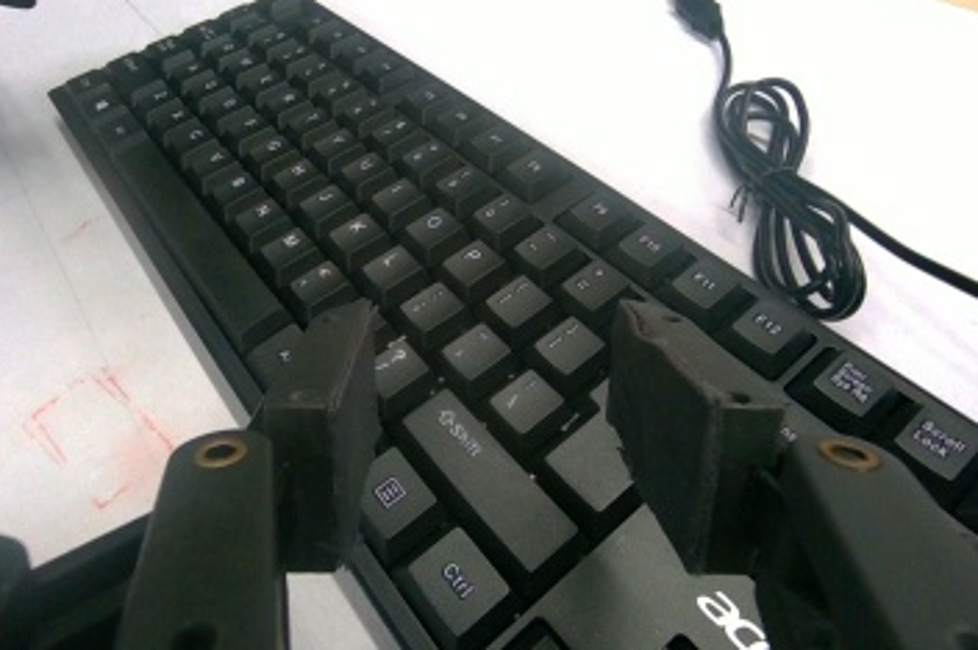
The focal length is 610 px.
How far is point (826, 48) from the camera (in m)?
0.271
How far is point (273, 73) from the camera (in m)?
0.248
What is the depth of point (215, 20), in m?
0.284
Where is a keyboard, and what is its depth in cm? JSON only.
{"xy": [320, 184], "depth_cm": 20.3}
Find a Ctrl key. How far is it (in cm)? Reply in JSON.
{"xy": [451, 584], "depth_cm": 12.2}
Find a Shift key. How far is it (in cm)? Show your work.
Position in the image: (518, 523)
Endpoints: (419, 406), (558, 573)
Apparent size = √((558 - 419)² + (573 - 406)²) = 217 px
Actual size ≈ 4.8 cm
Depth = focal length · actual size / apparent size = 610 · 4.8 / 217 = 13.5 cm
